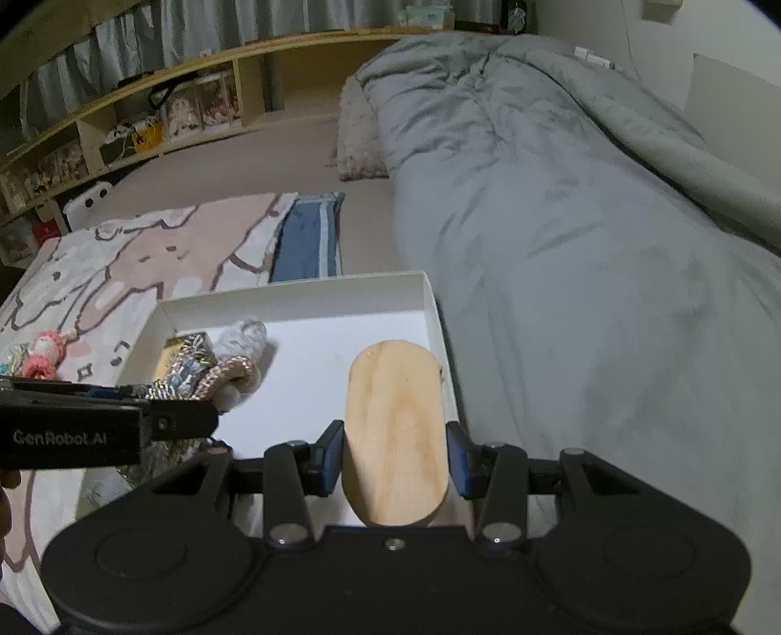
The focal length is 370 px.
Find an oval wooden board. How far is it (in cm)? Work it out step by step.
Pixel: (393, 430)
Opposite edges: (344, 433), (445, 433)
Span in pixels = 445 - 344 = 101 px
True span ≈ 3.7 cm
Depth = focal length * true span / span in pixels = 370 * 3.7 / 101 = 13.6 cm
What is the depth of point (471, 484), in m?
0.096
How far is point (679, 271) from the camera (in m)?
0.238
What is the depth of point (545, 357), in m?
0.219
